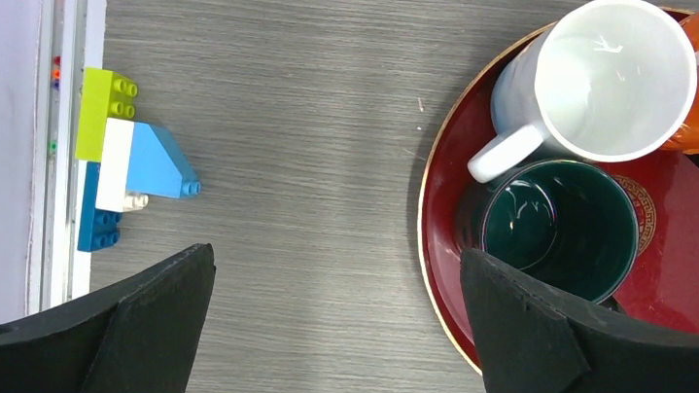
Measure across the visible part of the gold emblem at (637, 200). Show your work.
Physical size ~ 5.1 cm
Opposite edges: (630, 178), (650, 242)
Apparent size = sqrt((650 - 630)**2 + (242 - 178)**2) = 67 px
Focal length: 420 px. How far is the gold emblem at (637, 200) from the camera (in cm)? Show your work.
Distance from the camera = focal length * physical size / apparent size = 420 * 5.1 / 67 = 32.0 cm
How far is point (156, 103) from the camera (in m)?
0.32
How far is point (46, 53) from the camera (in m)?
0.34
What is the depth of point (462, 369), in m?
0.33
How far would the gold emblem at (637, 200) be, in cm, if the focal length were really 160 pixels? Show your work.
Distance from the camera = focal length * physical size / apparent size = 160 * 5.1 / 67 = 12.2 cm
